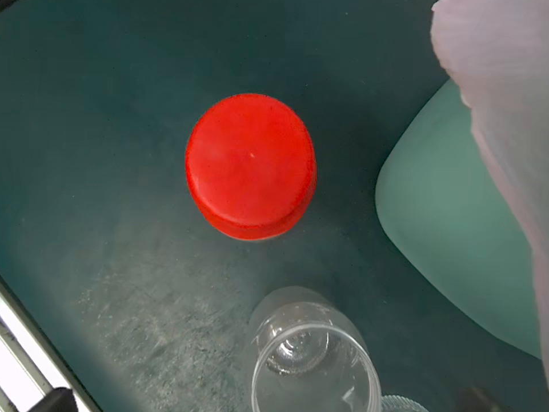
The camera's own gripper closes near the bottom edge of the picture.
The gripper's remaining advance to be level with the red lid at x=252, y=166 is 0.114 metres.
